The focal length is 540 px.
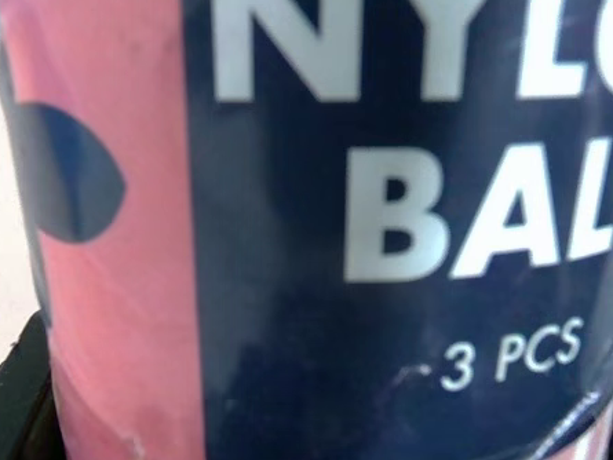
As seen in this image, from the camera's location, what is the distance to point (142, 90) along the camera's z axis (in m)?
0.046

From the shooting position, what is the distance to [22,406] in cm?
5.9

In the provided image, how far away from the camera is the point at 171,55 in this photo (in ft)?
0.148

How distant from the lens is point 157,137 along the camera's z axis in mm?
47

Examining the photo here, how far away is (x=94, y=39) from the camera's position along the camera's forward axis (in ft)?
0.150
